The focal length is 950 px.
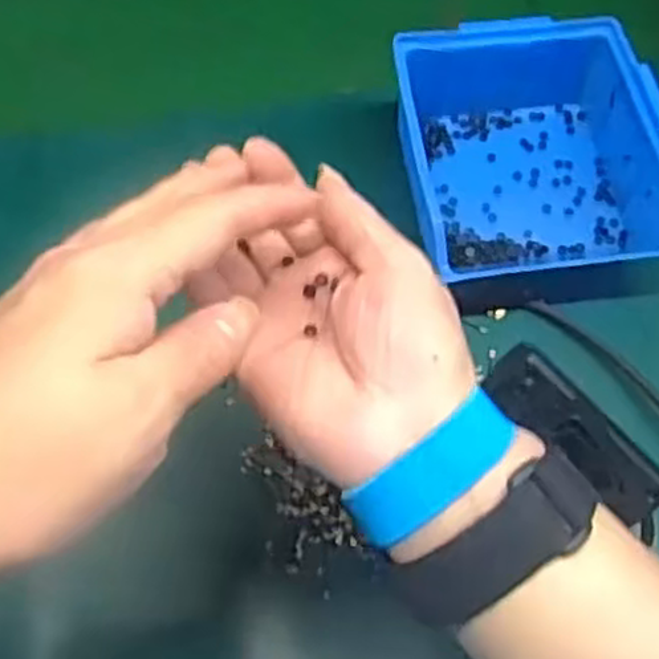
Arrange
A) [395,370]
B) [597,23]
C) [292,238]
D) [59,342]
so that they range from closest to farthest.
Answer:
[59,342]
[395,370]
[292,238]
[597,23]

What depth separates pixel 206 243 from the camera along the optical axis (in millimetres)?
248

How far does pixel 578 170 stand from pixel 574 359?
0.111 m

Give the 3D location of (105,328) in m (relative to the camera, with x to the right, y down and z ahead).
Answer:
(-0.052, -0.001, 0.229)

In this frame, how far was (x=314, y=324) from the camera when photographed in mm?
317

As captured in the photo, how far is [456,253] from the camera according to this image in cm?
48.5

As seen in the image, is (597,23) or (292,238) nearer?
(292,238)

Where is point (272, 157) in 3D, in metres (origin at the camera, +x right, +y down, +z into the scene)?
(-0.019, -0.058, 0.316)

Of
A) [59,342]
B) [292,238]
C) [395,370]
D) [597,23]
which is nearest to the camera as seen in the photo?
[59,342]

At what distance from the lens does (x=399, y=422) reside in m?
0.283

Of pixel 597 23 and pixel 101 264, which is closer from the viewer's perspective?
pixel 101 264

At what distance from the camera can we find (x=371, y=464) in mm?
284

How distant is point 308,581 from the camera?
0.406 meters

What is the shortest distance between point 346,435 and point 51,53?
374mm

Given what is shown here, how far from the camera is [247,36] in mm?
580

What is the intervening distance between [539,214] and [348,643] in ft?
0.760

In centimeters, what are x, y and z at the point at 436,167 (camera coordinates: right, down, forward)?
(5.8, -8.7, 49.8)

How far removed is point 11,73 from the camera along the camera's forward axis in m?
0.548

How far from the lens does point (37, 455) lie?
217 mm

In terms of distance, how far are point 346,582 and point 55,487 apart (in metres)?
0.210

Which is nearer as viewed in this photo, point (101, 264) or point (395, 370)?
point (101, 264)
